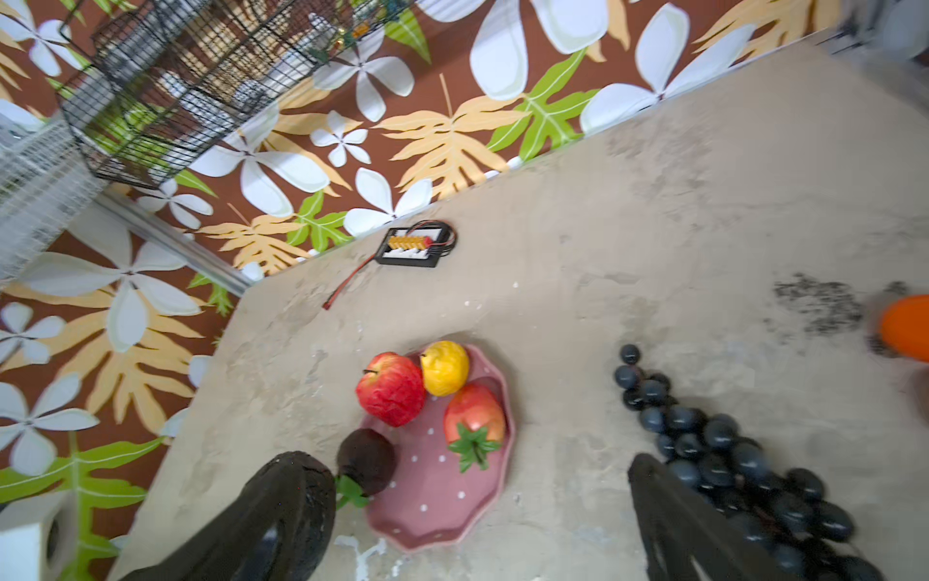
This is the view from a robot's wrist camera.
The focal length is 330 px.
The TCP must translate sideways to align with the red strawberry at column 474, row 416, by 0.009 m to the right.
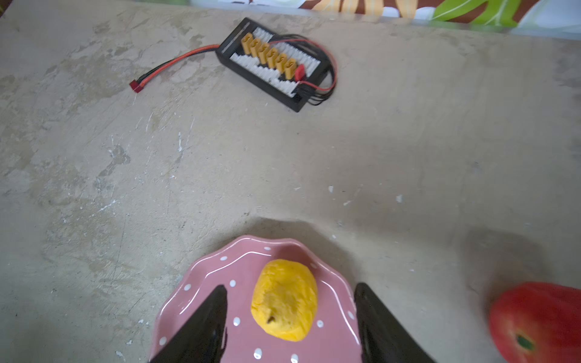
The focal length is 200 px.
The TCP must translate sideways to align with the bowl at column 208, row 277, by 0.082 m to the left.
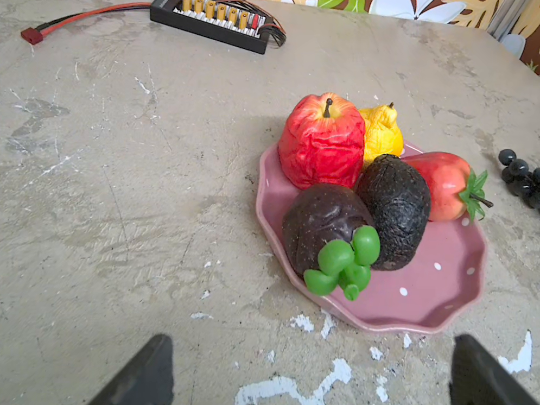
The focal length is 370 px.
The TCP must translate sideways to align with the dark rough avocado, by 0.057 m to the right.
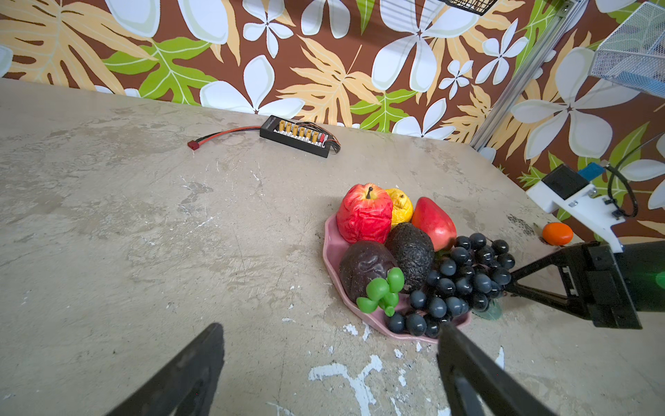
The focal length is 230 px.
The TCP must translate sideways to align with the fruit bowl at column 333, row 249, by 0.003 m to the right.
